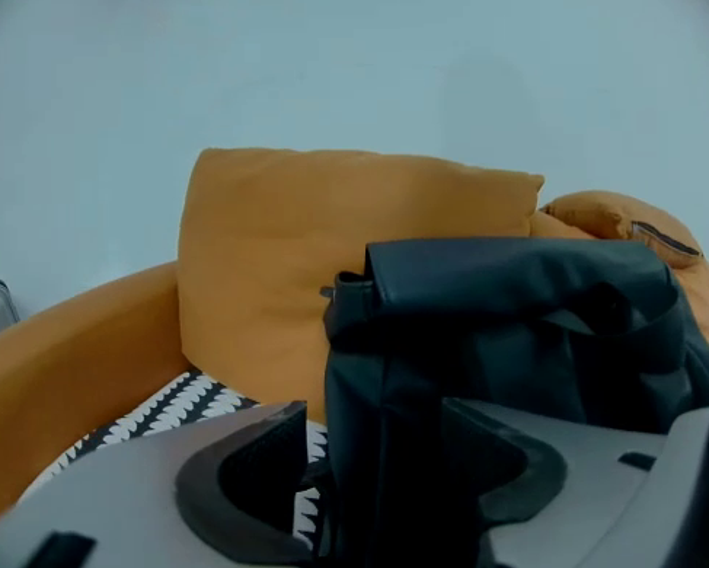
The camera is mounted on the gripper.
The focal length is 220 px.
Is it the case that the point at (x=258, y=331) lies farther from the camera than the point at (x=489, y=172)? Yep.
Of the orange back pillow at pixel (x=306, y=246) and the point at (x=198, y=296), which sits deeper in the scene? point at (x=198, y=296)
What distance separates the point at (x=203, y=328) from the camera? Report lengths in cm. 30.3
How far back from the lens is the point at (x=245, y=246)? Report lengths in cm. 25.3
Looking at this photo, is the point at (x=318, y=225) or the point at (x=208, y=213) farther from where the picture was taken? point at (x=208, y=213)
